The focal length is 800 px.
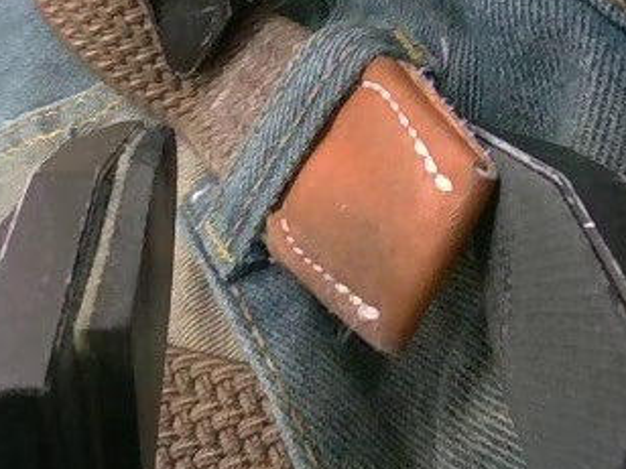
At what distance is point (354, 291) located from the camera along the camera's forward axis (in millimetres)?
95

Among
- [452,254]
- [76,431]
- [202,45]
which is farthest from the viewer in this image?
[202,45]

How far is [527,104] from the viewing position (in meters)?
0.103

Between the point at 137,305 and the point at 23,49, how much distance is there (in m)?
0.142

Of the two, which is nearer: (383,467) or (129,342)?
(129,342)

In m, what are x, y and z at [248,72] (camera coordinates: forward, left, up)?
(0.129, 0.011, 0.027)

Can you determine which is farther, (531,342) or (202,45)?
(202,45)

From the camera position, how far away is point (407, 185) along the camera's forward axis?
93 millimetres

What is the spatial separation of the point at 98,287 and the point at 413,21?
69 millimetres

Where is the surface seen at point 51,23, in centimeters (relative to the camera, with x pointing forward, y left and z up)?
(15.1, 5.2, 4.2)

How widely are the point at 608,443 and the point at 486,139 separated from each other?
0.125ft

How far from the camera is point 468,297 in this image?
0.333ft

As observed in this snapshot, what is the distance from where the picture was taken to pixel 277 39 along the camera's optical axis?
128mm

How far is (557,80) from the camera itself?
0.328 ft

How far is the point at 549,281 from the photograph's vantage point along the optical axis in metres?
0.077

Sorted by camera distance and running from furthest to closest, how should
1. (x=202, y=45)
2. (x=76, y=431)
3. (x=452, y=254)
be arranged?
(x=202, y=45)
(x=452, y=254)
(x=76, y=431)

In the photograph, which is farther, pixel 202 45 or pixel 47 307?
pixel 202 45

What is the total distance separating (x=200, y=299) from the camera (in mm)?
132

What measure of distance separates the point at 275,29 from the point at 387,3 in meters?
0.021

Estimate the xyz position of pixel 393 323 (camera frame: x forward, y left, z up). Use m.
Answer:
(0.092, -0.009, -0.010)

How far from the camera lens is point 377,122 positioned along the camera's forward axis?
97mm

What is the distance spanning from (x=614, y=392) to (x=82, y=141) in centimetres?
5.5

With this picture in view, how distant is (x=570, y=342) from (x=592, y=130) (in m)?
0.034
